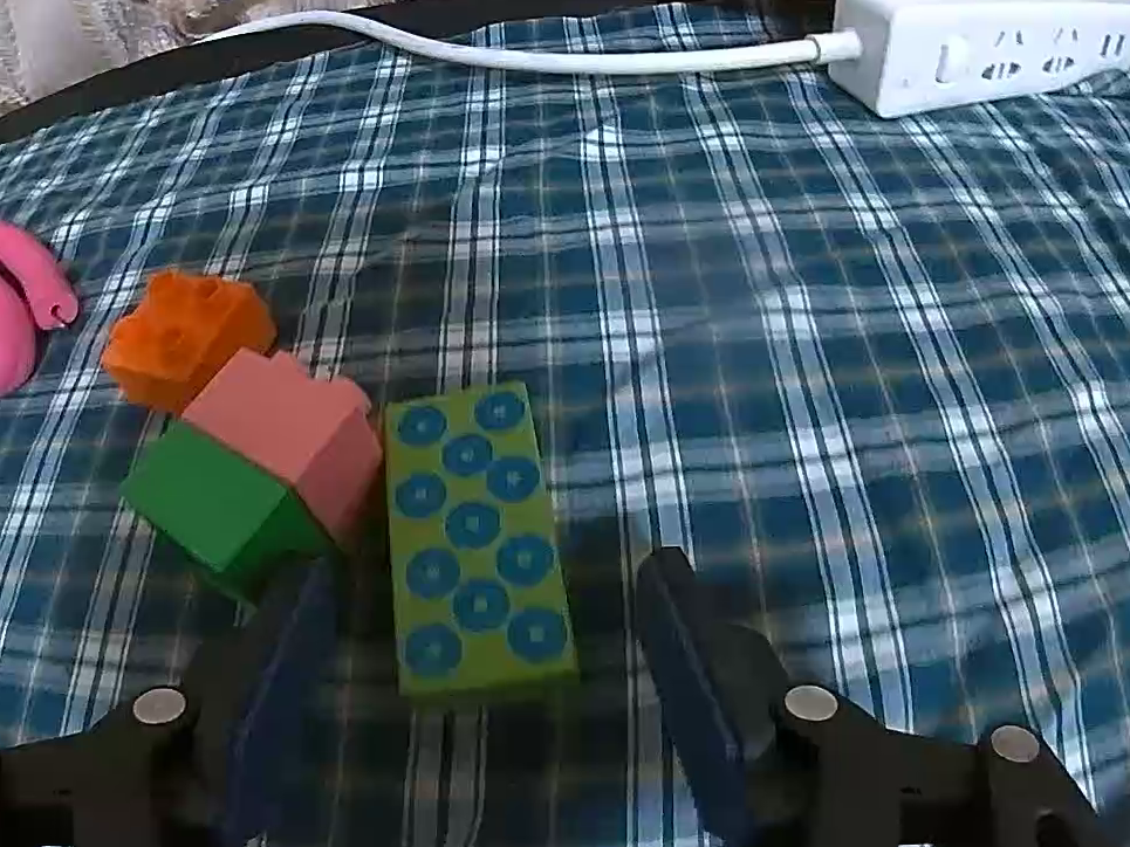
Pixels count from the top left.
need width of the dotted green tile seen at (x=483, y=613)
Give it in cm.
Approximately 2.8 centimetres.

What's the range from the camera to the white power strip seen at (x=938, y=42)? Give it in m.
Approximately 0.187 metres.

